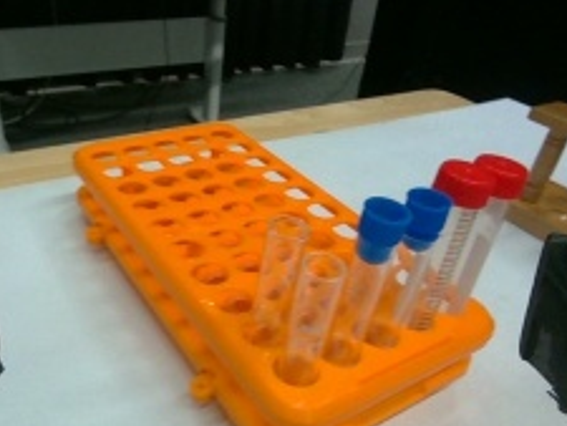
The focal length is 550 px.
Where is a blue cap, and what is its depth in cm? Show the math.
Location: (386, 215)
Opposite edges: (370, 263), (391, 200)
Apparent size = √((391 - 370)² + (263 - 200)²) = 66 px
Real size ≈ 2.3 cm
Depth = focal length × real size / apparent size = 550 × 2.3 / 66 = 19.2 cm
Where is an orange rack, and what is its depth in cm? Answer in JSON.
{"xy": [182, 195], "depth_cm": 32.6}
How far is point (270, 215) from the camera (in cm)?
31.1
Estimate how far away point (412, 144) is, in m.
0.519
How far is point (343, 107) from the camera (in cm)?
64.5
